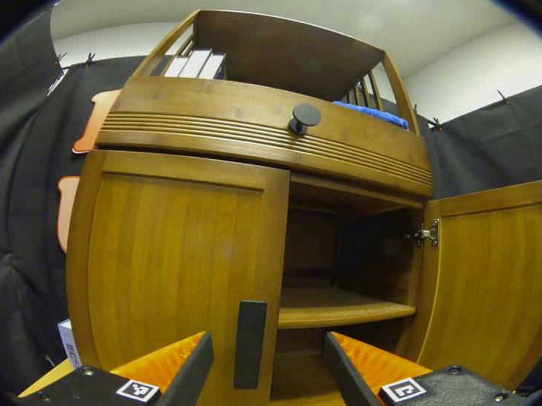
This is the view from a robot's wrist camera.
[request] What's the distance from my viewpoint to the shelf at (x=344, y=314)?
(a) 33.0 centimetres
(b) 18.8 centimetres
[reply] (a) 33.0 centimetres
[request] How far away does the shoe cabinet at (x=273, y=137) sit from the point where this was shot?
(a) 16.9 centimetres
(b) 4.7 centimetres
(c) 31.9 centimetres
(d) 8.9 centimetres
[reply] (c) 31.9 centimetres
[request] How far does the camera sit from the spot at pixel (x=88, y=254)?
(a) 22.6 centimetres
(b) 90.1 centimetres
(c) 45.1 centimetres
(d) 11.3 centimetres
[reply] (a) 22.6 centimetres
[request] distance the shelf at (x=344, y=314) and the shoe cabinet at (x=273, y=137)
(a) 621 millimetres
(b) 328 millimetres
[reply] (b) 328 millimetres
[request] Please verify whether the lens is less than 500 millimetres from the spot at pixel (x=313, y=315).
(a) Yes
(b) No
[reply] (a) Yes
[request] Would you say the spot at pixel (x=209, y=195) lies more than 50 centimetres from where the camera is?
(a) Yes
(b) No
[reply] (b) No
